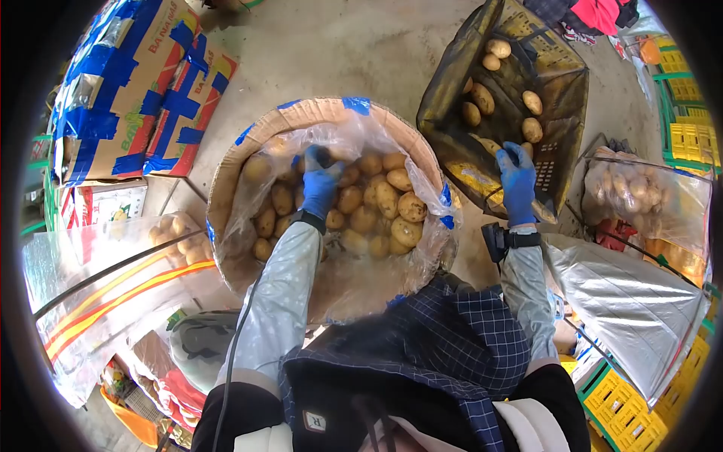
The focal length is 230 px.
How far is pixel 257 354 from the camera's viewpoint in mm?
213

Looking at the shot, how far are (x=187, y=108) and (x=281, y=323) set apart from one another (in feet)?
1.89

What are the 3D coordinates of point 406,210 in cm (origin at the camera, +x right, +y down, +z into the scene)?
(6.8, -4.7, 48.9)

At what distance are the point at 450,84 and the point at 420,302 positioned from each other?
42.6 centimetres

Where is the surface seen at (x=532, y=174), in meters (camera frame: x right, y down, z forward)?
(0.281, -0.103, 0.333)

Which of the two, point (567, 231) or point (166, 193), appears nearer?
point (166, 193)

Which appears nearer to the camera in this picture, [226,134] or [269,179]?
[269,179]

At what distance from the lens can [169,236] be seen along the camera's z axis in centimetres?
50.2

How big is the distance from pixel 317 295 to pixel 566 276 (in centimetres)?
75.2

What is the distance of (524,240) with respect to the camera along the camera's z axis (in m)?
0.32

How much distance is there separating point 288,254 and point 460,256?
0.53 metres

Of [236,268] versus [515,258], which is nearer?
[515,258]

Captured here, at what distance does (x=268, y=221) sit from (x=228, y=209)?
144 mm

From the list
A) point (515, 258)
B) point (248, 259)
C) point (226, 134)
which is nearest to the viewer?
point (515, 258)

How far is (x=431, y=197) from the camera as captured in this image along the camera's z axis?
0.39m

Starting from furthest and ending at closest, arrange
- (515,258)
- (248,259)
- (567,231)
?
(567,231) → (248,259) → (515,258)

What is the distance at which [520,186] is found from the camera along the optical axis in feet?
1.05

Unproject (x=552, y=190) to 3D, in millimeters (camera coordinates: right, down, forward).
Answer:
(474, -113, 474)

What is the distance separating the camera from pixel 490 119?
0.58m

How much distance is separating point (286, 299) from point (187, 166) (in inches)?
23.51

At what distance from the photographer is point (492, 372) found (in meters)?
0.21

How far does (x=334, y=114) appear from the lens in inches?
15.90

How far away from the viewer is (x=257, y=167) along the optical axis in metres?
0.44
